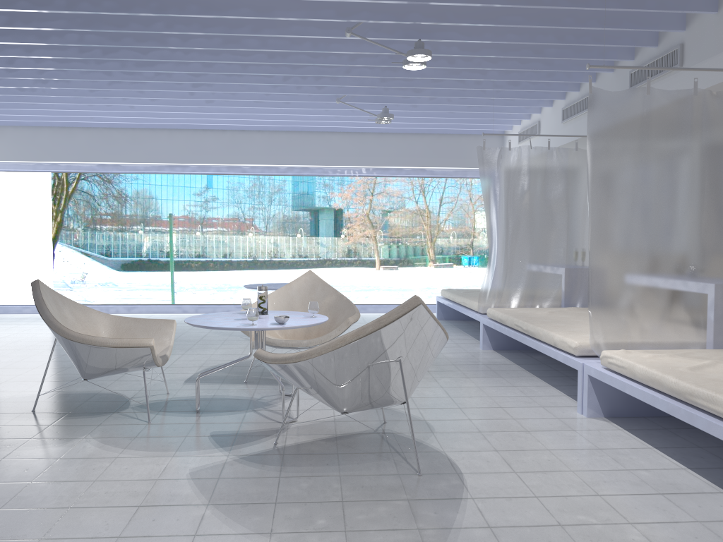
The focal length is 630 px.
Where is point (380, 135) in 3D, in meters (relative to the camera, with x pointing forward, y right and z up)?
(8.42, 0.25, 1.83)

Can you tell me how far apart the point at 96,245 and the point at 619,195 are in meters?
8.56

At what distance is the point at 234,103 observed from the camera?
22.5 ft

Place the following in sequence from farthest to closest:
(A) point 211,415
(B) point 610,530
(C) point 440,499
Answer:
(A) point 211,415, (C) point 440,499, (B) point 610,530

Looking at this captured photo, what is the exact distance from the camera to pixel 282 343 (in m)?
4.29

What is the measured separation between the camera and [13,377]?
4.46m

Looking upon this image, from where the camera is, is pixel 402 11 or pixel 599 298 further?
pixel 402 11

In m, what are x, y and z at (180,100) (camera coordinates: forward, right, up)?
(6.83, -1.97, 1.86)

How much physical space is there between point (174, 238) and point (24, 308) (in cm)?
248

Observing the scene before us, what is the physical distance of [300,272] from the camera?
10.2 meters

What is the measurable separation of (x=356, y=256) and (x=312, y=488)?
784 cm

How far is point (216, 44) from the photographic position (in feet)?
15.7

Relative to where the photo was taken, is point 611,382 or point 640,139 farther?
point 640,139

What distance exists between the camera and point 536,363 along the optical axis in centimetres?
512

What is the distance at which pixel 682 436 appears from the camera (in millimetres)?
3193

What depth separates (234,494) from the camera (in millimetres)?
2429

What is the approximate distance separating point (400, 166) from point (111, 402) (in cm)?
556

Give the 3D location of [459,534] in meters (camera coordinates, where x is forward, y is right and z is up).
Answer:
(2.10, 0.33, -0.89)

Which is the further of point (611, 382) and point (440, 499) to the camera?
point (611, 382)

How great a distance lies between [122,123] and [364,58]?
4296 mm

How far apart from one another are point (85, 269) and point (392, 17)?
7572 millimetres

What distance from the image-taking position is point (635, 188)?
356 cm

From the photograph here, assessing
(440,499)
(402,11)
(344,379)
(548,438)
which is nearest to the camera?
(440,499)
